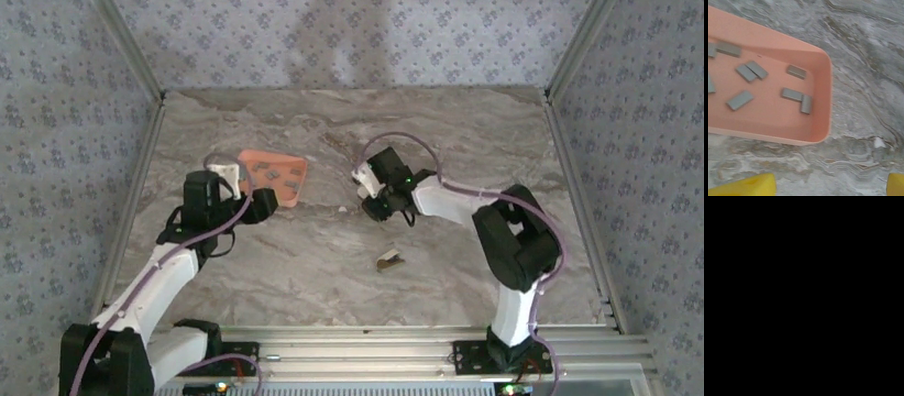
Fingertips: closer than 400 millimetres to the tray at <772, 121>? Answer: yes
